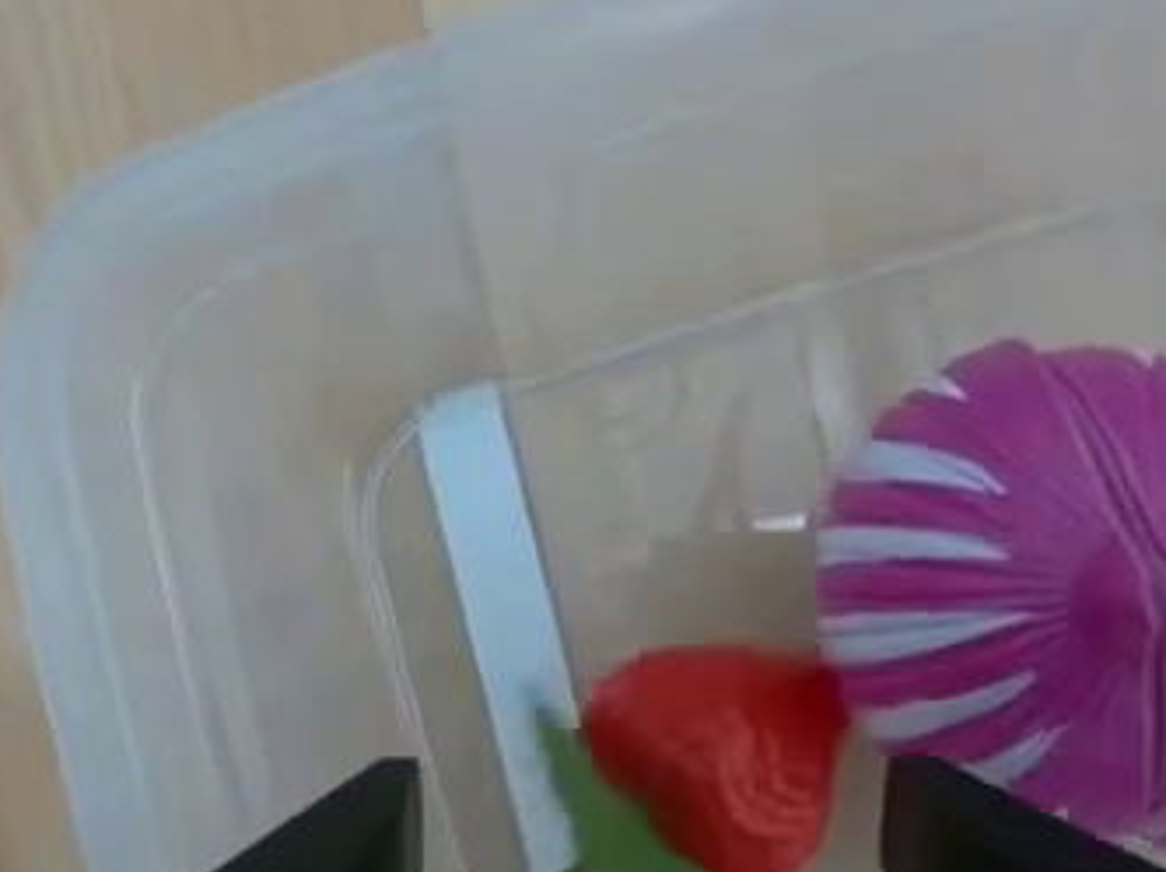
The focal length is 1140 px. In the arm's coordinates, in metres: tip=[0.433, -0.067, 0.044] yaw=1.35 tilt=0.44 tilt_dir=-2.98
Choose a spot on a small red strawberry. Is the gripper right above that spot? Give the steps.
Small red strawberry: pixel (709, 761)
Spot straight below the gripper: (661, 779)
Error right in the image ≈ 0.006 m
Error up in the image ≈ 0.002 m
Image right, in the arm's axes = (cos(yaw), sin(yaw)) = (cos(1.35), sin(1.35)) = (0.219, 0.976)
Image up, in the arm's axes = (-sin(yaw), cos(yaw)) = (-0.976, 0.219)
Move = error right · image right + error up · image up = 0.006 · (0.219, 0.976) + 0.002 · (-0.976, 0.219) = (-0.001, 0.006) m
Target = tip + move = (0.433, -0.067) + (-0.001, 0.006) = (0.432, -0.061) m
Length of the move = √((-0.001)² + 0.006²) = 0.006 m
Lined up (within 0.02 m)? 0.006 < 0.02, so yes
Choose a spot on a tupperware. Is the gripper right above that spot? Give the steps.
Tupperware: pixel (169, 499)
Spot straight below the gripper: (661, 779)
Error right in the image ≈ -0.075 m
Error up in the image ≈ 0.037 m
Image right, in the arm's axes = (cos(yaw), sin(yaw)) = (cos(1.35), sin(1.35)) = (0.219, 0.976)
Image up, in the arm's axes = (-sin(yaw), cos(yaw)) = (-0.976, 0.219)
Move = error right · image right + error up · image up = -0.075 · (0.219, 0.976) + 0.037 · (-0.976, 0.219) = (-0.053, -0.065) m
Target = tip + move = (0.433, -0.067) + (-0.053, -0.065) = (0.380, -0.132) m
Length of the move = √((-0.053)² + (-0.065)²) = 0.084 m
Lined up (within 0.02 m)? 0.084 ≥ 0.02, so no
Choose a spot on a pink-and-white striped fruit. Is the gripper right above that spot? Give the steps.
Pink-and-white striped fruit: pixel (1115, 586)
Spot straight below the gripper: (661, 779)
Error right in the image ≈ 0.045 m
Error up in the image ≈ 0.020 m
Image right, in the arm's axes = (cos(yaw), sin(yaw)) = (cos(1.35), sin(1.35)) = (0.219, 0.976)
Image up, in the arm's axes = (-sin(yaw), cos(yaw)) = (-0.976, 0.219)
Move = error right · image right + error up · image up = 0.045 · (0.219, 0.976) + 0.020 · (-0.976, 0.219) = (-0.010, 0.048) m
Target = tip + move = (0.433, -0.067) + (-0.010, 0.048) = (0.423, -0.019) m
Length of the move = √((-0.010)² + 0.048²) = 0.049 m
Lined up (within 0.02 m)? 0.049 ≥ 0.02, so no
